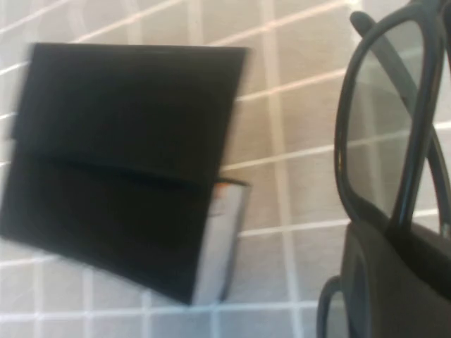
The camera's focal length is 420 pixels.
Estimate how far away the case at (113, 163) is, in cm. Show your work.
Actual size: about 13.1 cm
Edges: (91, 265), (139, 46)
Size in pixels = sqrt((139 - 91)^2 + (265 - 46)^2) = 224 px
Depth = focal length * actual size / size in pixels = 420 * 13.1 / 224 = 24.6 cm
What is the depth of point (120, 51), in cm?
25.6
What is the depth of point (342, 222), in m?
0.21
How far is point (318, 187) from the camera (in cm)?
22.3
